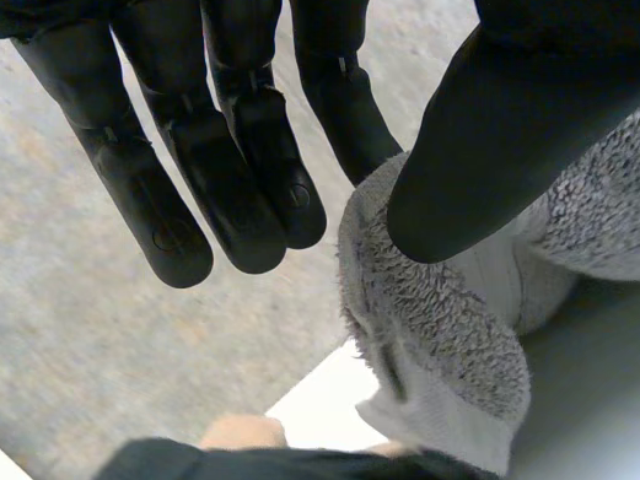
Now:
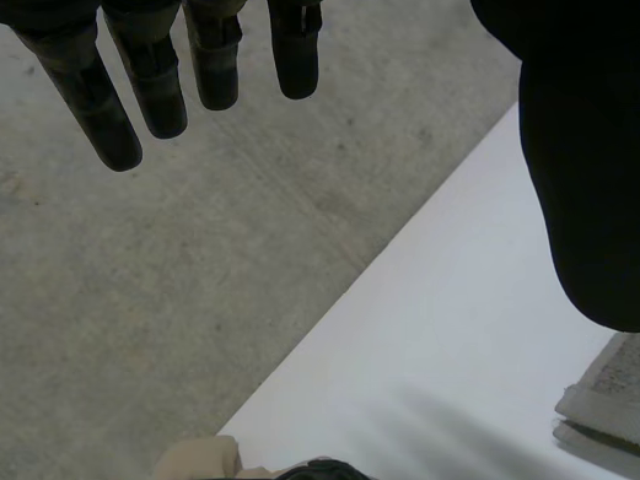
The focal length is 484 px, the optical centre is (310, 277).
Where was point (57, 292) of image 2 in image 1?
[117, 251]
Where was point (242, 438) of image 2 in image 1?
[288, 423]
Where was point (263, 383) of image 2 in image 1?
[314, 371]
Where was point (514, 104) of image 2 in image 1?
hidden
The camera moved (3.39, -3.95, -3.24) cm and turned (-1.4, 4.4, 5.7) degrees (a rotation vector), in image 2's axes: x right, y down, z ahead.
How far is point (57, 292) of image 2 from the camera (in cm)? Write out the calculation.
Same point in image 1: (117, 251)
Lens distortion: small
Without the rotation = (117, 251) rotated by (1.4, -4.4, -5.7) degrees = (70, 260)
Disparity in y = 260 − 292 = -32 px
Pixels from centre = 260 − 277 = -17 px
Depth = (focal length × move down − pixels from centre × move ahead) ÷ disparity = (484 × (-3.95) − (-17) × (-3.24)) ÷ (-32) = (-1911.8 − 55.08) ÷ (-32) = -1966.88 ÷ (-32) = 61.5 cm
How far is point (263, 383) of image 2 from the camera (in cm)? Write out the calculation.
Same point in image 1: (314, 371)
Lens distortion: small
Without the rotation = (314, 371) rotated by (1.4, -4.4, -5.7) degrees = (286, 360)
Disparity in x = 286 − 263 = 23 px
Pixels from centre = 286 − 310 = -24 px
Depth = (focal length × move right − pixels from centre × move ahead) ÷ disparity = (484 × 3.39 − (-24) × (-3.24)) ÷ 23 = (1640.76 − 77.76) ÷ 23 = 1563 ÷ 23 = 68.0 cm
